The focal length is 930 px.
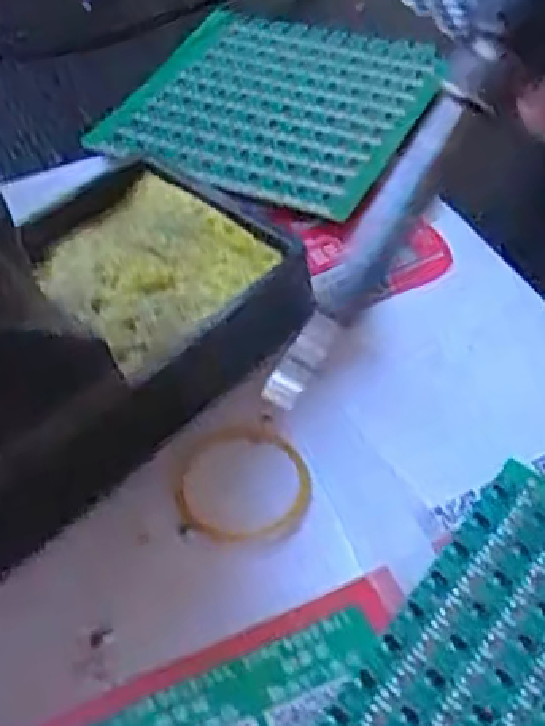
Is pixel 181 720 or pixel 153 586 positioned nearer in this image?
pixel 181 720

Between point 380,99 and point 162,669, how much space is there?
20.7cm

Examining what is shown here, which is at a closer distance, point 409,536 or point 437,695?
point 437,695

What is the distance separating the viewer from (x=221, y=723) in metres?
0.188

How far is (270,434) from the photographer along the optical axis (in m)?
0.238

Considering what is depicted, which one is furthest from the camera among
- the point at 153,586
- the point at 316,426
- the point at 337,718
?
the point at 316,426

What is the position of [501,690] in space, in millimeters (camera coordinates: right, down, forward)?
(43, 61, 187)

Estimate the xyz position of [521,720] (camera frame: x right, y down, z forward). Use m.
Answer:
(0.046, 0.065, 0.184)

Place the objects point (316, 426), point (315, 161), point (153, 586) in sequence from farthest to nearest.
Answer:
point (315, 161)
point (316, 426)
point (153, 586)

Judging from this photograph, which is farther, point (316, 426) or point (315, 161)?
point (315, 161)

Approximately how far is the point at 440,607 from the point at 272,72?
21.3 centimetres

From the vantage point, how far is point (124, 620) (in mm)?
208

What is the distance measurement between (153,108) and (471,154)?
0.368 ft

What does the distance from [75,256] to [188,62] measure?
0.402 ft

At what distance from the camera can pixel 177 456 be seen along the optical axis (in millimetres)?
234

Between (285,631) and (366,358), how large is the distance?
0.269 ft

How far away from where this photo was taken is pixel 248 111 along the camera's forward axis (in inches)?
12.52

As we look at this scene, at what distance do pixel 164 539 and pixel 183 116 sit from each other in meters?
0.157

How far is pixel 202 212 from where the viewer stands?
0.259m

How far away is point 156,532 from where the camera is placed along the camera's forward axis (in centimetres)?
22.2

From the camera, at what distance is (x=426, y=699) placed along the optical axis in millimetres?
186

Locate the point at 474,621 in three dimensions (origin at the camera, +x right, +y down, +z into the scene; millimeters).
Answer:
(40, 51, 195)

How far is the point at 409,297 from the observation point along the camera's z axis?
26.9 cm
